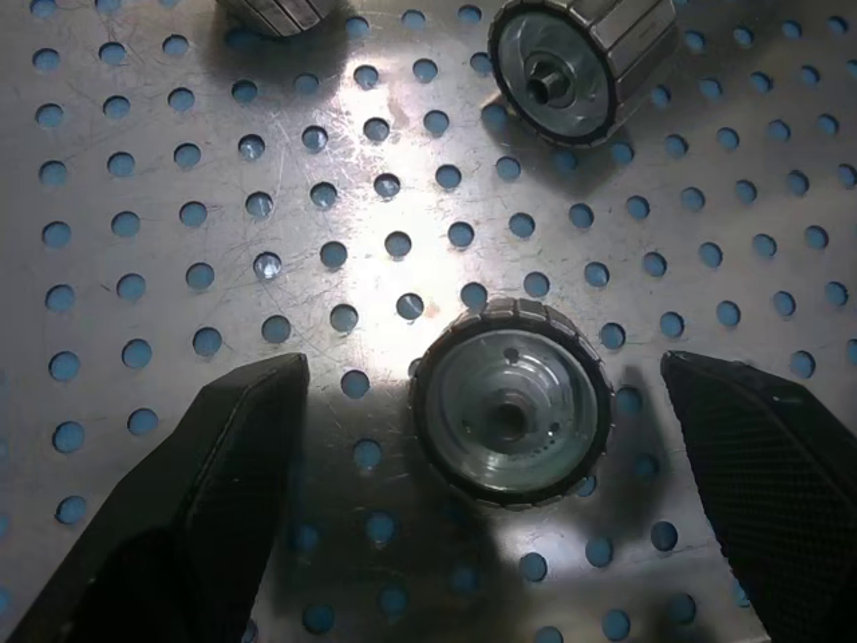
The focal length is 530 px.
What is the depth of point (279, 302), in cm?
11.3
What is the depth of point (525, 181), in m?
0.124
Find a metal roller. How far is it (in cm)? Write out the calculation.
Pixel: (576, 63)
Edge pixels: (494, 73), (654, 73)
Size in pixels = 654 - 494 = 160 px
Physical size ~ 3.4 cm
Distance from the camera = focal length * physical size / size in pixels = 530 * 3.4 / 160 = 11.3 cm
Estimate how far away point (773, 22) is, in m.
0.142
